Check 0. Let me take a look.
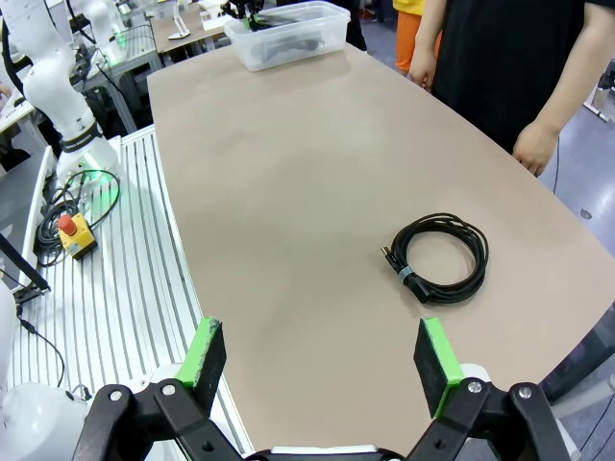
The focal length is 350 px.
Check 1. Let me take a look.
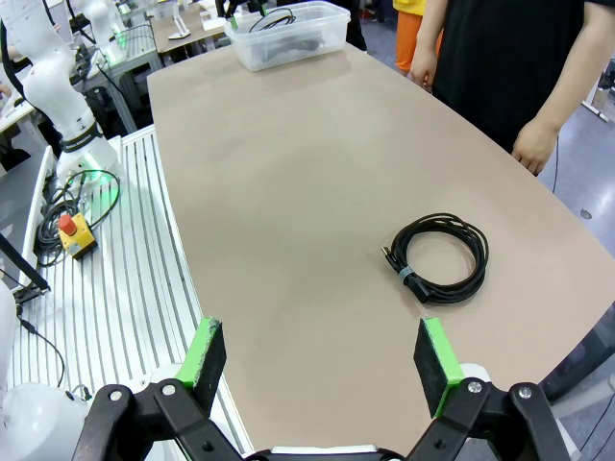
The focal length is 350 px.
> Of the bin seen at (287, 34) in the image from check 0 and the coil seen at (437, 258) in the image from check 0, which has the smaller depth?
That's the coil.
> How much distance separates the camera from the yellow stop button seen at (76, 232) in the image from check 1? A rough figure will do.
Depth: 68 cm.
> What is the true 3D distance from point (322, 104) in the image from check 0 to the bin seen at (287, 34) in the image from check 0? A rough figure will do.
~25 cm
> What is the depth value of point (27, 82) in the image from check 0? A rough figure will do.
Point (27, 82) in the image from check 0 sits about 56 cm away.
